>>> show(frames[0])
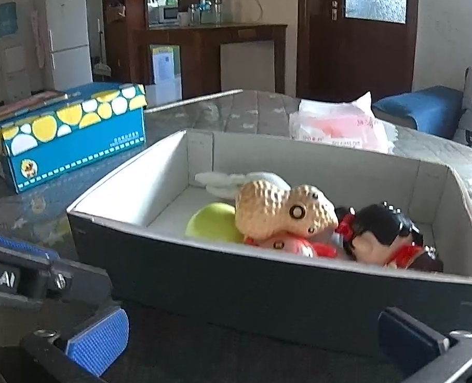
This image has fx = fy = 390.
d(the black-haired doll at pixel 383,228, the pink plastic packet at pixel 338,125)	25 centimeters.
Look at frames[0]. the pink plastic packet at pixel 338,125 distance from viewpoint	48 centimeters.
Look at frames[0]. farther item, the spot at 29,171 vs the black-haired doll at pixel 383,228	The spot at 29,171.
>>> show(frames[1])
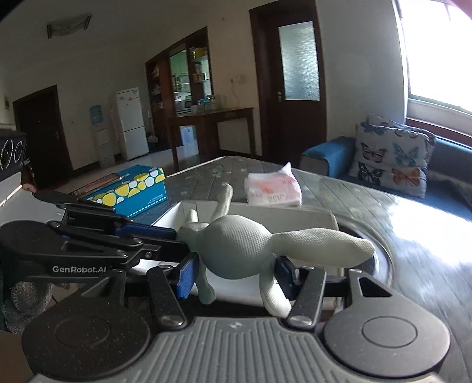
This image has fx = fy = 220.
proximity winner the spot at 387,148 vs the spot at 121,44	The spot at 387,148.
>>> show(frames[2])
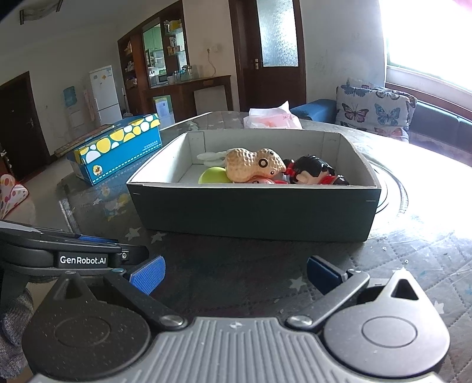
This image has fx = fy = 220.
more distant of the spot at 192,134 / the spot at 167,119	The spot at 167,119.
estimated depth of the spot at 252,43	215 centimeters.
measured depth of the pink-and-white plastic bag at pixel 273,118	46 centimeters.
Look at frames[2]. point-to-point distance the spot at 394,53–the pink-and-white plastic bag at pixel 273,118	248 centimeters.
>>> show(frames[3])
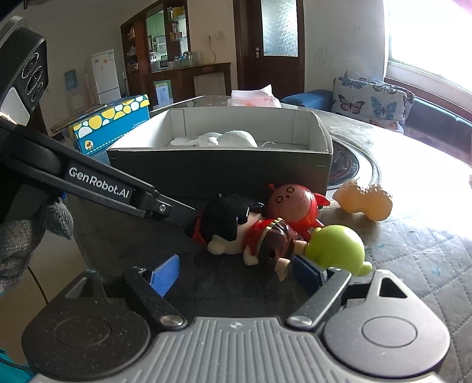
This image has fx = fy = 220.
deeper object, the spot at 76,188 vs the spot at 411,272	The spot at 411,272.
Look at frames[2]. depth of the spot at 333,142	34 centimeters.
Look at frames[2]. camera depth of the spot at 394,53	150 centimeters.
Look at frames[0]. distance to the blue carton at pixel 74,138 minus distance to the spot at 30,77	-342 centimeters.
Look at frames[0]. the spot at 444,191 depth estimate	33 centimeters.
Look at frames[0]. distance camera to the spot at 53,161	48 centimeters.
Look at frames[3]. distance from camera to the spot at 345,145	40 centimeters.
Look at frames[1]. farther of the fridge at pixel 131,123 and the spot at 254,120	The fridge at pixel 131,123.
